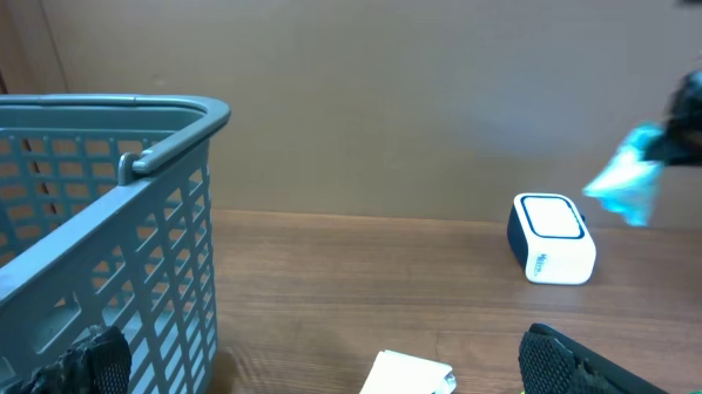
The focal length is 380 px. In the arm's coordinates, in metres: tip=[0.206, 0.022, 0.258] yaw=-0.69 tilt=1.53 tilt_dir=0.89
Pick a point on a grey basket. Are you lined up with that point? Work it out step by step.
Grey basket: at (80, 170)
Spot straight below the gripper: below the image
Offset right in the image ~ -0.253 m
Offset up in the image ~ 0.289 m
Image right, in the arm's axes = (cos(yaw), sin(yaw)) = (cos(-0.69), sin(-0.69)) = (0.771, -0.637)
Image up, in the arm's axes = (-sin(yaw), cos(yaw)) = (0.637, 0.771)
Move = offset right * image right + offset up * image up = -0.253 * (0.771, -0.637) + 0.289 * (0.637, 0.771) = (-0.011, 0.384) m
Goal = tip + move = (0.206, 0.022) + (-0.011, 0.384) = (0.195, 0.406) m
Distance to move = sqrt((-0.011)**2 + 0.384**2) = 0.384 m
Lined up (within 0.02 m)? 0.384 >= 0.02, so no
